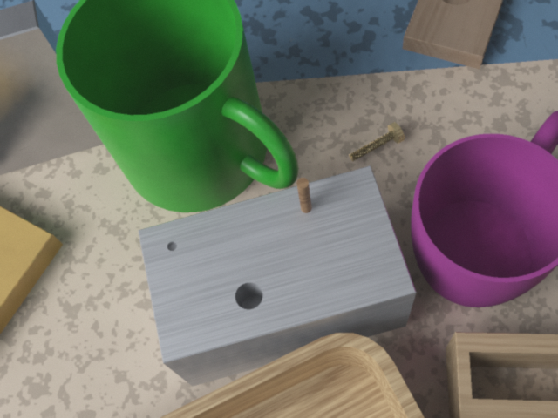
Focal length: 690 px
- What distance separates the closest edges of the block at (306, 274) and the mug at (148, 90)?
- 9 mm
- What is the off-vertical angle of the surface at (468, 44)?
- 90 degrees
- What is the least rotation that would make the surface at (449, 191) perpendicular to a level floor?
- 9 degrees
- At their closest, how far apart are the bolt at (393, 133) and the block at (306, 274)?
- 32 mm
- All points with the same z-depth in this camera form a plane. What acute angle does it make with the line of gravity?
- 66 degrees
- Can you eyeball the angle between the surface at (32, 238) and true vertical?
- 90 degrees
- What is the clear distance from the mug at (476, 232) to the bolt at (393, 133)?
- 43 mm
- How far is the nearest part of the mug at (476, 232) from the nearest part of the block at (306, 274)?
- 10 mm
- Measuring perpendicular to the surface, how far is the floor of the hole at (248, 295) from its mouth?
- 20 mm
